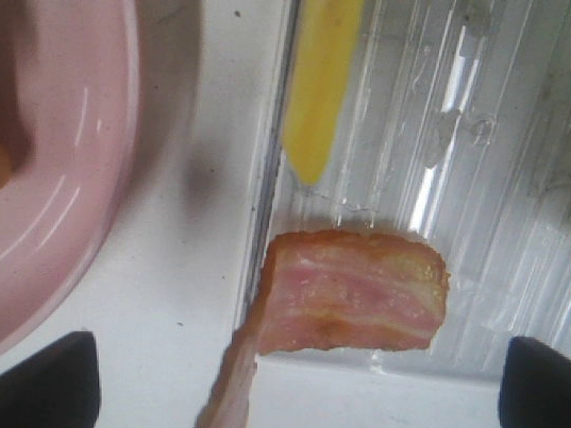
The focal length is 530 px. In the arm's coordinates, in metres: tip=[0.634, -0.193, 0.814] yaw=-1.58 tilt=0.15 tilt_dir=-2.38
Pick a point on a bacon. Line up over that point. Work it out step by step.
Bacon: at (336, 287)
Spot straight below the gripper: (284, 259)
Error right in the image ≈ 0.018 m
Error up in the image ≈ -0.014 m
Image right, in the arm's axes = (cos(yaw), sin(yaw)) = (cos(-1.58), sin(-1.58)) = (-0.009, -1.000)
Image up, in the arm's axes = (-sin(yaw), cos(yaw)) = (1.000, -0.009)
Move = error right × image right + error up × image up = 0.018 × (-0.009, -1.000) + (-0.014) × (1.000, -0.009) = (-0.014, -0.018) m
New position = tip + move = (0.634, -0.193) + (-0.014, -0.018) = (0.620, -0.211) m
Distance to move = √((-0.014)² + (-0.018)²) = 0.023 m
Lined up before the move (within 0.02 m)? 0.023 ≥ 0.02, so no
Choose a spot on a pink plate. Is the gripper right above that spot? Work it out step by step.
Pink plate: at (62, 57)
Spot straight below the gripper: (284, 259)
Error right in the image ≈ -0.060 m
Error up in the image ≈ 0.058 m
Image right, in the arm's axes = (cos(yaw), sin(yaw)) = (cos(-1.58), sin(-1.58)) = (-0.009, -1.000)
Image up, in the arm's axes = (-sin(yaw), cos(yaw)) = (1.000, -0.009)
Move = error right × image right + error up × image up = -0.060 × (-0.009, -1.000) + 0.058 × (1.000, -0.009) = (0.059, 0.059) m
New position = tip + move = (0.634, -0.193) + (0.059, 0.059) = (0.693, -0.134) m
Distance to move = √(0.059² + 0.059²) = 0.083 m
Lined up (within 0.02 m)? 0.083 ≥ 0.02, so no
